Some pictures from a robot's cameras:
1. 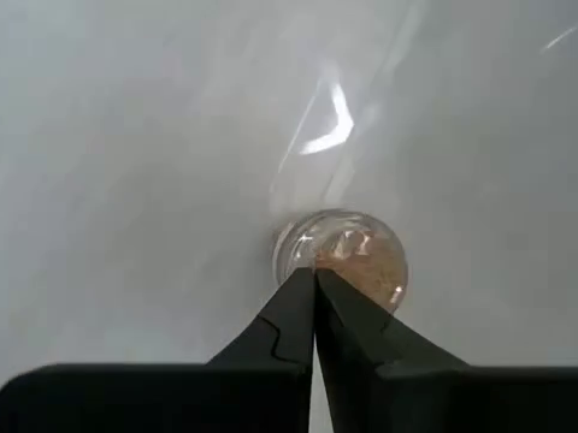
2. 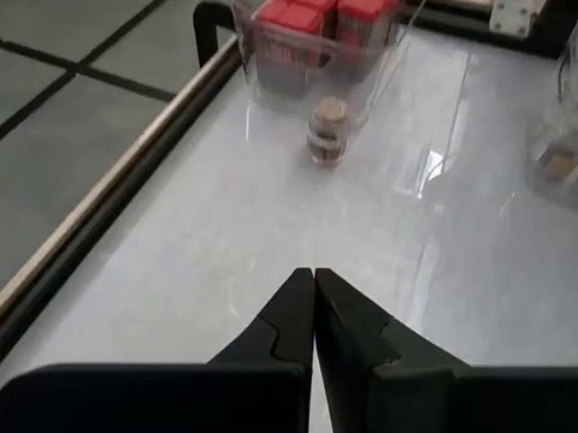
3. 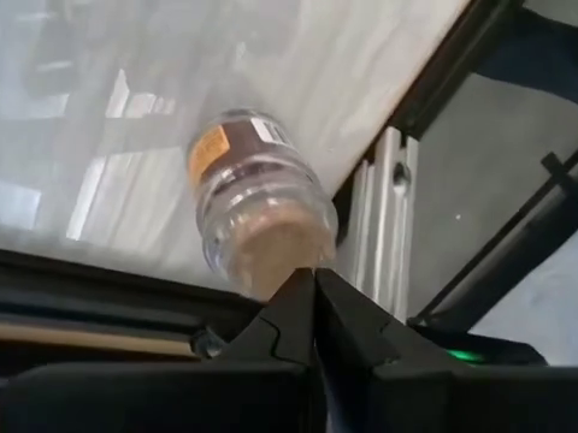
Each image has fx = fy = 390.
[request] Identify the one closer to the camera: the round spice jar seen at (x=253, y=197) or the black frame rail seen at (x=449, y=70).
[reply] round spice jar
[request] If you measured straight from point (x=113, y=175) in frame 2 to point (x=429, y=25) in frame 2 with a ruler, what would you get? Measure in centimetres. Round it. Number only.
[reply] 48
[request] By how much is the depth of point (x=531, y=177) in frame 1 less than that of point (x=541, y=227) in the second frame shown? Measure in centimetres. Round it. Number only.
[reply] 19
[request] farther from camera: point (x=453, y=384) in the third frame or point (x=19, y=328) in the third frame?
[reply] point (x=19, y=328) in the third frame
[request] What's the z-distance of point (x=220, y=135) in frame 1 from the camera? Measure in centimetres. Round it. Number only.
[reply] 16
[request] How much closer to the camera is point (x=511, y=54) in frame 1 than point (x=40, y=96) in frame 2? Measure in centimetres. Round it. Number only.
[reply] 157
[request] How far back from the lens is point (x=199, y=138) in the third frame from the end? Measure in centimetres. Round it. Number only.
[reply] 16
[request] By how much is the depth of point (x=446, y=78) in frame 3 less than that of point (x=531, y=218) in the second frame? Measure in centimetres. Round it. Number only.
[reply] 21
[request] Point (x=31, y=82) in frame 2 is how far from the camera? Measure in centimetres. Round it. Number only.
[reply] 181
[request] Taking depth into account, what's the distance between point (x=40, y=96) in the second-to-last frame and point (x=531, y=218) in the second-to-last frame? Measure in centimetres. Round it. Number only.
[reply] 201
